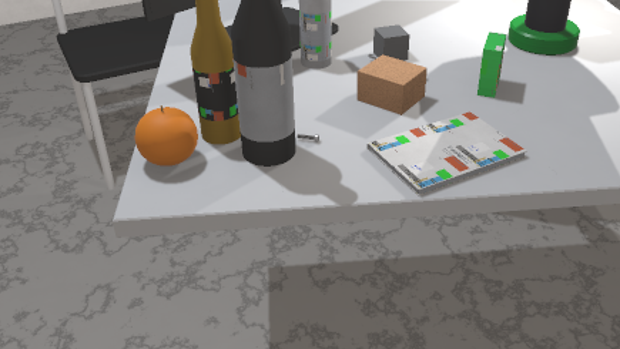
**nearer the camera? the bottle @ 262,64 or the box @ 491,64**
the bottle

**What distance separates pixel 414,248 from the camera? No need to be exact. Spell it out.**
two thousand twenty-six millimetres

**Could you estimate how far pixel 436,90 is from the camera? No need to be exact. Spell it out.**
one thousand forty-seven millimetres

